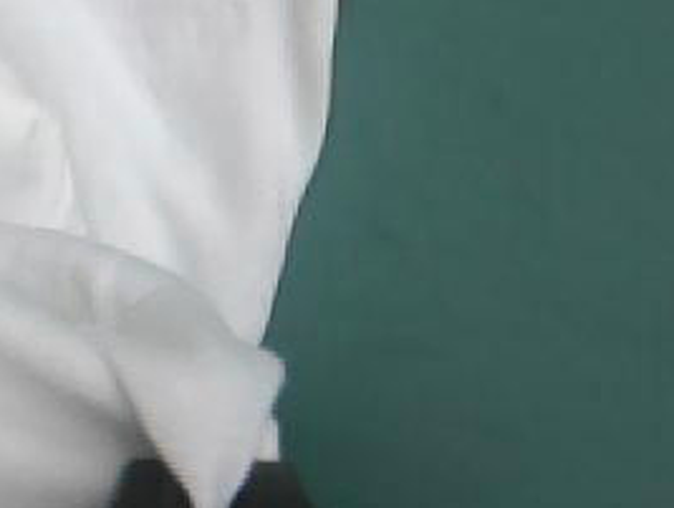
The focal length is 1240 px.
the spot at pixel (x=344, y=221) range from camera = 10 inches.
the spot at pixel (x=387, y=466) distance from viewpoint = 10 inches.
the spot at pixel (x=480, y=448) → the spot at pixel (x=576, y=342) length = 1 inch.
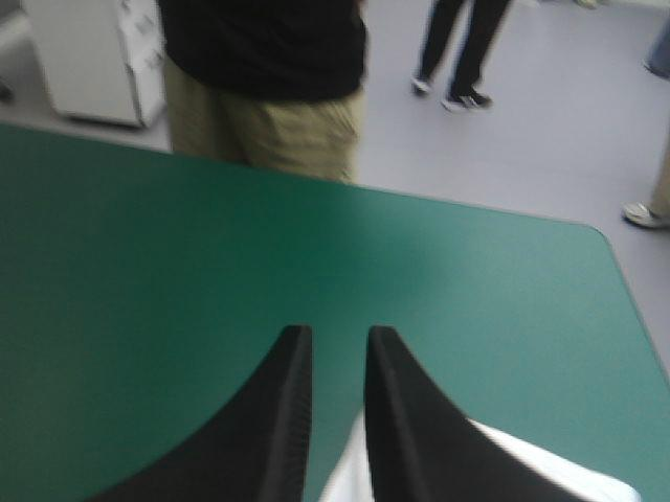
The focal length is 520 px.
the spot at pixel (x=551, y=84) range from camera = 120 inches.
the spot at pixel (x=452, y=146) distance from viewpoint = 94 inches.
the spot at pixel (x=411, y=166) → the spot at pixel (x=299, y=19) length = 61 inches.
